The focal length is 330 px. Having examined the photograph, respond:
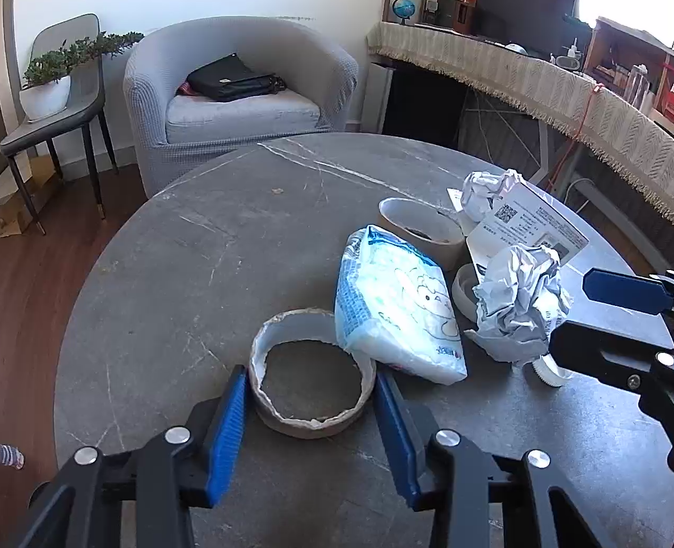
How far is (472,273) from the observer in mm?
184

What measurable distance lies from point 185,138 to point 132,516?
952mm

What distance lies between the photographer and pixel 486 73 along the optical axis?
33.25 inches

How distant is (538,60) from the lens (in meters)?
0.649

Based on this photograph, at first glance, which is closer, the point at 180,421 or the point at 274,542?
the point at 274,542

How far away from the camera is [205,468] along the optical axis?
0.063 m

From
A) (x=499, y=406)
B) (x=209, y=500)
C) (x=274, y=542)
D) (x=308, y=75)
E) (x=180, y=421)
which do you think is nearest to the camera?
(x=209, y=500)

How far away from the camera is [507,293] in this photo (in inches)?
4.80

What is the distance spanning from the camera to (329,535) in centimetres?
8.5

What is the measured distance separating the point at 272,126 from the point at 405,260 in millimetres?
901

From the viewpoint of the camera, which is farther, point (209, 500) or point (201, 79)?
point (201, 79)

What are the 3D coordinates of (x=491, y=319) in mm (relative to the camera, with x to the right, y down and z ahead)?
(67, 18, 127)

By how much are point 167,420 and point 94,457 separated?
5.3 centimetres

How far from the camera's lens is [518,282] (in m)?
0.124

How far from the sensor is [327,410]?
12.1cm

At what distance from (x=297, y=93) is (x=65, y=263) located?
1015 mm

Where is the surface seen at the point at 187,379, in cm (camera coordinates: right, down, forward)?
(-6.2, 4.4, 12.0)

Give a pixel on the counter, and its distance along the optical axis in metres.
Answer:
[187, 280], 0.159 metres
